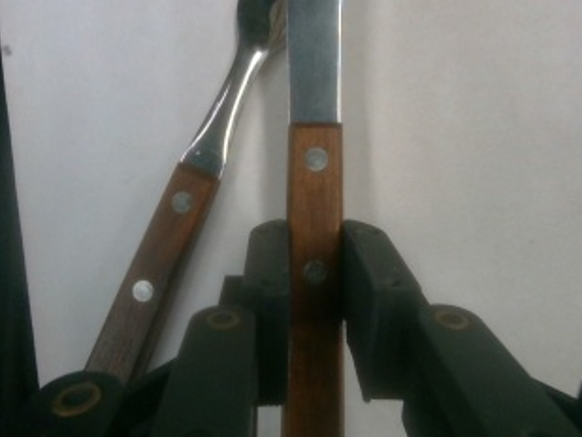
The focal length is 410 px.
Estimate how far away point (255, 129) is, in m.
0.126
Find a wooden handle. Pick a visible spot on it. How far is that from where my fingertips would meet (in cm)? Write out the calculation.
Where the fingertips would meet: pixel (310, 250), depth ≈ 11.2 cm
Wooden handle: pixel (121, 353), depth ≈ 10.2 cm
Forward = object depth - fingertip depth = 10.2 - 11.2 = -1.0 cm
Right of the fingertips ≈ -4.8 cm
Down from the fingertips ≈ 2.5 cm
Distance = sqrt(forward^2 + right^2 + down^2) = sqrt((-1.0)^2 + (-4.8)^2 + 2.5^2) = 5.5 cm
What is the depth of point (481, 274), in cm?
12.5
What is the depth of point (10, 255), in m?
0.123
